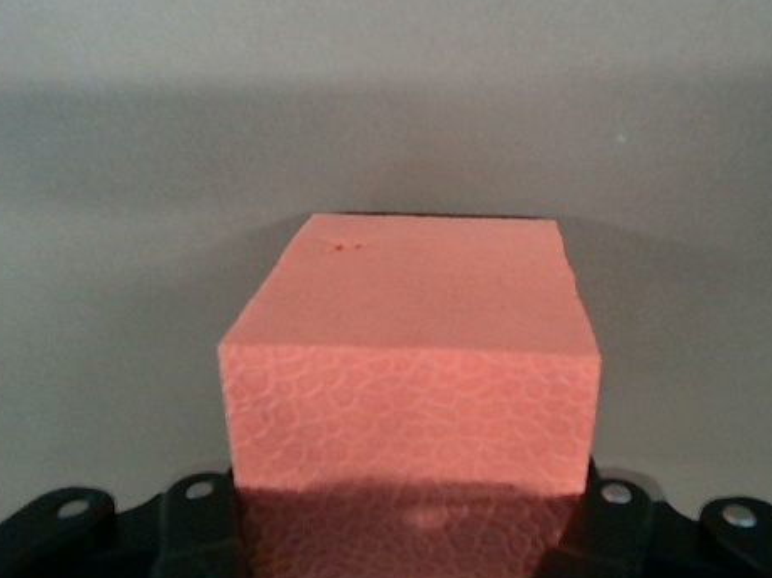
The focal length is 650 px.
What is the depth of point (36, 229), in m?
0.168
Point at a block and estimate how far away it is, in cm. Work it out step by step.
Position in the image: (411, 362)
Edge pixels: (226, 408), (594, 408)
Size in the image = 594 - 226 = 368 px
True size ≈ 6.1 cm
Depth = focal length * true size / size in the image = 650 * 6.1 / 368 = 10.8 cm
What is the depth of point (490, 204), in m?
0.165
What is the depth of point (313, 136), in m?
0.160
